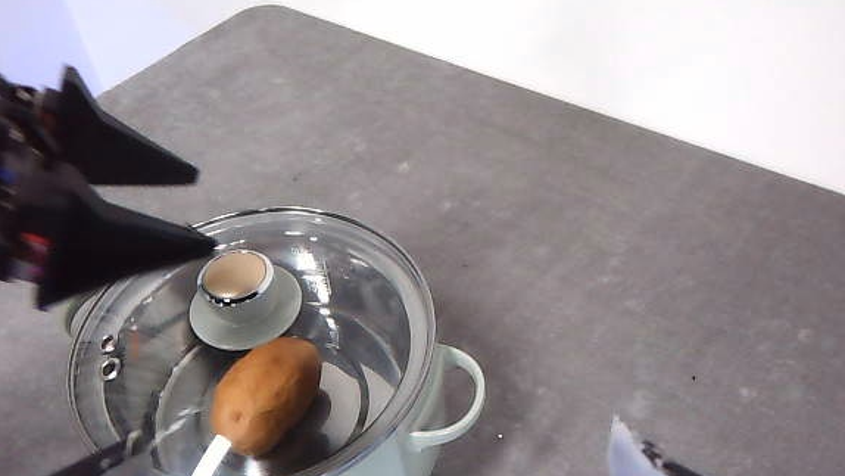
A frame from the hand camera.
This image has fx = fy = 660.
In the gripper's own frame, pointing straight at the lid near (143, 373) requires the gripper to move down.
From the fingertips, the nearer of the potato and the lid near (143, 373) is the potato.
